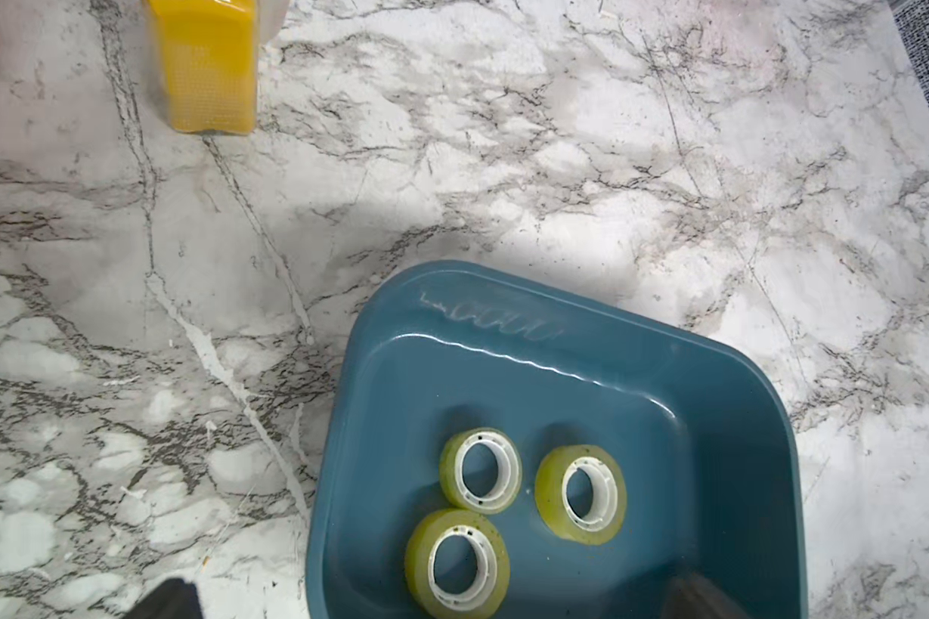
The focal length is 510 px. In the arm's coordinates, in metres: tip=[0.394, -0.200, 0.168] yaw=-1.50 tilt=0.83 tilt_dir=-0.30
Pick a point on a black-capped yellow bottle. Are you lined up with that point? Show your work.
Black-capped yellow bottle: at (206, 47)
Where the gripper would land if it went straight down: (329, 543)
Gap right in the picture ~ -0.058 m
Gap up in the picture ~ 0.176 m
Picture right, in the arm's axes = (cos(yaw), sin(yaw)) = (cos(-1.50), sin(-1.50)) = (0.071, -0.997)
Picture up, in the arm's axes = (-sin(yaw), cos(yaw)) = (0.997, 0.071)
Move = gap right * picture right + gap up * picture up = -0.058 * (0.071, -0.997) + 0.176 * (0.997, 0.071) = (0.171, 0.070) m
New position = tip + move = (0.394, -0.200) + (0.171, 0.070) = (0.565, -0.130) m
Distance to move = sqrt(0.171**2 + 0.070**2) = 0.185 m
Lined up (within 0.02 m)? 0.185 >= 0.02, so no
